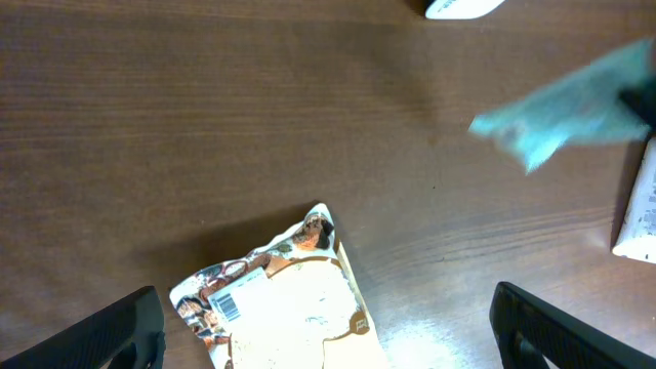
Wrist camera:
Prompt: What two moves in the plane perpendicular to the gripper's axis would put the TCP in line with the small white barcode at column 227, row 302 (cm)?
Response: Left by 8.4 cm, down by 13.4 cm

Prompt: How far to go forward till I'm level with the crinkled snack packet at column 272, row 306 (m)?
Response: 0.142 m

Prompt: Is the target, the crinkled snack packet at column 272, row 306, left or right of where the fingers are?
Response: Left

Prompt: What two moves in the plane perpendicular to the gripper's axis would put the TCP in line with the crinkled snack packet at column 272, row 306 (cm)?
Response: Left by 5.0 cm, down by 15.1 cm

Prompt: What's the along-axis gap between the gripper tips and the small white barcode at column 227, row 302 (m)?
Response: 0.130 m

